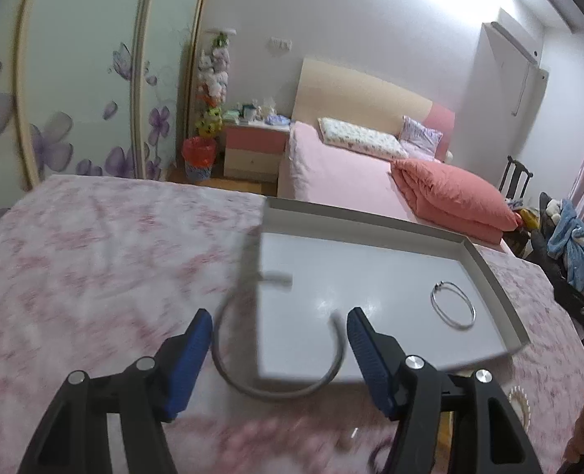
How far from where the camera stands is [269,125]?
67.78 inches

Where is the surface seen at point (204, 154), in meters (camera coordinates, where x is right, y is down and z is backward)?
(-0.620, -0.598, -1.696)

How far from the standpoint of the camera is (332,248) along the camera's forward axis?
0.968 ft

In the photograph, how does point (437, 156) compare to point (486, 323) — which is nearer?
point (486, 323)

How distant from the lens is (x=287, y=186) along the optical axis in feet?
4.420

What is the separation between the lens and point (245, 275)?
0.237 meters

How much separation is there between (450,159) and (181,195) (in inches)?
101.66

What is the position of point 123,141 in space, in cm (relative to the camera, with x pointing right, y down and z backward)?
(-88.1, -52.0, -107.1)

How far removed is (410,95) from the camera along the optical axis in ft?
5.825

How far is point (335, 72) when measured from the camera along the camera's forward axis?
1.696 m

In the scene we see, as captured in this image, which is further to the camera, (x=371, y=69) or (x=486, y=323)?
(x=371, y=69)

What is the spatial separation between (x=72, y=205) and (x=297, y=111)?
1917mm

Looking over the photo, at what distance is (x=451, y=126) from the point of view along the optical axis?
189.5 centimetres

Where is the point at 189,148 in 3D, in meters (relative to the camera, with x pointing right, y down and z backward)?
(-0.732, -0.647, -1.661)

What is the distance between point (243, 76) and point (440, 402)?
2.200 m

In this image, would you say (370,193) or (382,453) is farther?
(370,193)

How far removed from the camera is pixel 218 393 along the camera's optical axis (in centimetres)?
14.5

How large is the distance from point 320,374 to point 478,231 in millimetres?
1388

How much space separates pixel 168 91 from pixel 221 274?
175.2 cm

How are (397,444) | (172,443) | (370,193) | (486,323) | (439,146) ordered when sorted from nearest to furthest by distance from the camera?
(397,444) < (172,443) < (486,323) < (370,193) < (439,146)

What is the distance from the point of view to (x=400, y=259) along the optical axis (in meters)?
0.308

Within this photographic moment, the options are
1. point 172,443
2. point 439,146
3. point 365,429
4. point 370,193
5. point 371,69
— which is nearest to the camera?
point 172,443

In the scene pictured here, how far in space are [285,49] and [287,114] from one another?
57.5 cm
